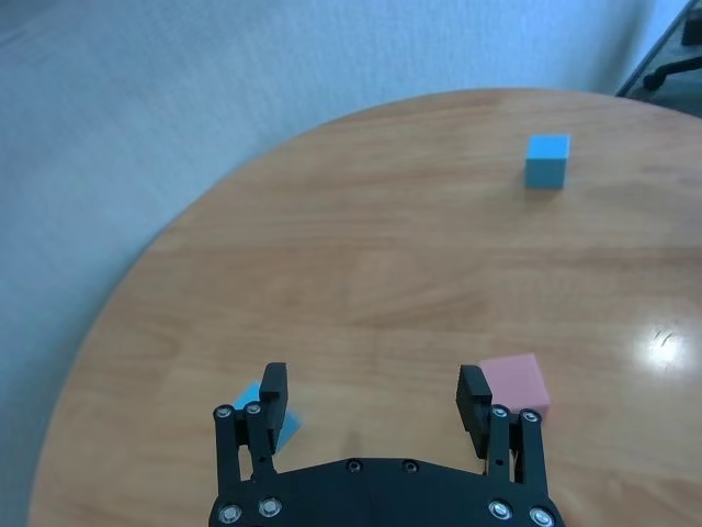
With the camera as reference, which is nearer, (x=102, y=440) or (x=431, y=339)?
(x=431, y=339)

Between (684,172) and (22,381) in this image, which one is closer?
(684,172)

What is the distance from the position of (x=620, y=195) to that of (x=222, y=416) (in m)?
0.329

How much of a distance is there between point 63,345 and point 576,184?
51.0 cm

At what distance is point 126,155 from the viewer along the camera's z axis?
41.7 cm

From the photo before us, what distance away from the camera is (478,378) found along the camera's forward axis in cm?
16.4

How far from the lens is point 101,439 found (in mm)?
319

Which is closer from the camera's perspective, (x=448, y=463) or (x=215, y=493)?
(x=448, y=463)

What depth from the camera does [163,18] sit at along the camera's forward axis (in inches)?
15.50

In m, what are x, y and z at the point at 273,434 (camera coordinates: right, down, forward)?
(-0.024, 0.056, 0.145)

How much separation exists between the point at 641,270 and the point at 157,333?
37.5 cm

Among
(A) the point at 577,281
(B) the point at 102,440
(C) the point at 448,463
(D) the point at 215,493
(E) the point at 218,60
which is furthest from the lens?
(E) the point at 218,60

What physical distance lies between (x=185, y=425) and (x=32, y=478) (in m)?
0.306

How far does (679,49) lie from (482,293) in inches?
76.19

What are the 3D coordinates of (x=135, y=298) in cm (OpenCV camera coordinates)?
(-20.2, 2.9, 41.1)

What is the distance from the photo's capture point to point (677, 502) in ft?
0.672

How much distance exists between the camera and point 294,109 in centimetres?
53.9

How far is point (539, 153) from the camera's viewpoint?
337mm

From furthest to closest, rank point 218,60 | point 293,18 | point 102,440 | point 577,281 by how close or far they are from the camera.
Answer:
point 293,18 > point 218,60 > point 102,440 > point 577,281

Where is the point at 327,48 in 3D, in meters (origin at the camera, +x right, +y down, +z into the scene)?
(-0.023, -0.276, 0.540)

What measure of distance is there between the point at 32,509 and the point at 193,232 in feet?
0.864

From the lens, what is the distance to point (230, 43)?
448 mm

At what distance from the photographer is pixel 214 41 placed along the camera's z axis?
43.5 cm
